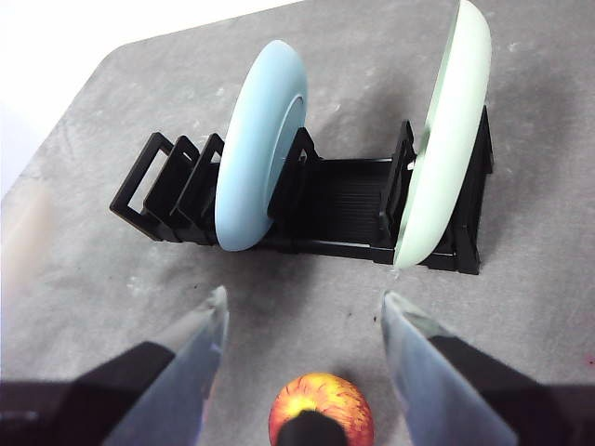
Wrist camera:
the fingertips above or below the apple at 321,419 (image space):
Above.
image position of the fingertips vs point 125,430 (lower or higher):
Higher.
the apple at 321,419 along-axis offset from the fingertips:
9 cm.
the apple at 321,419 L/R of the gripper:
Right.
